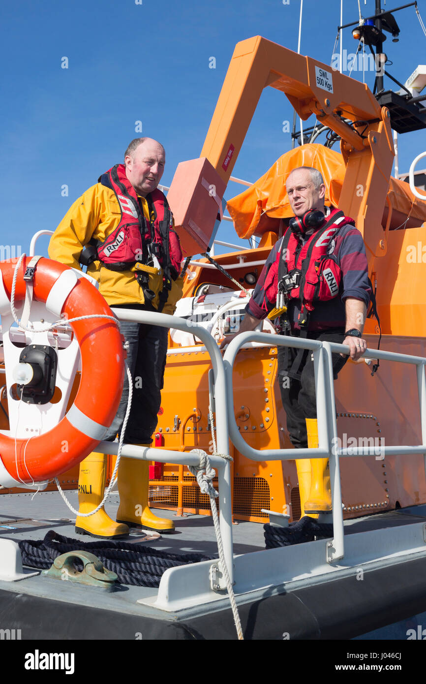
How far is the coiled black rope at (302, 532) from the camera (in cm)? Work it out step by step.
Edge pixels: (264, 538), (332, 524)
Physical size ≈ 27.4 cm
Size in pixels = sqrt((332 - 264)^2 + (538 - 524)^2) = 69 px
Focal length ≈ 670 px
Depth = focal length * physical size / size in pixels = 670 * 27.4 / 69 = 266.1 cm
